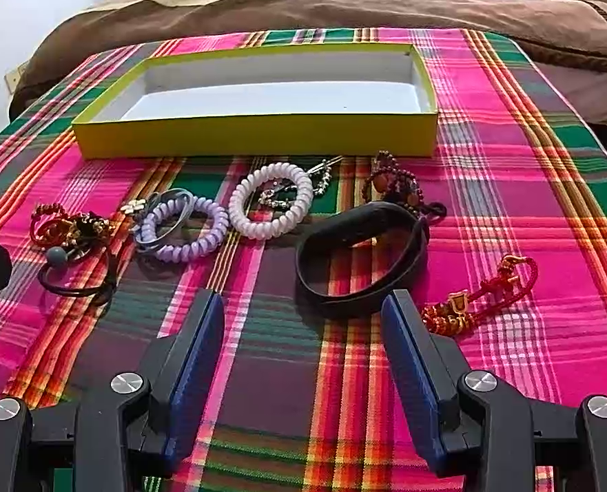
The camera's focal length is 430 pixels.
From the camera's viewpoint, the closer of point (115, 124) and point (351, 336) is point (351, 336).
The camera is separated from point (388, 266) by 21.1 centimetres.
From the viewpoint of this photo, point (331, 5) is 81.5 centimetres away.
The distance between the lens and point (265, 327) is 19.1 centimetres.
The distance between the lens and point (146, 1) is 86.9 centimetres.
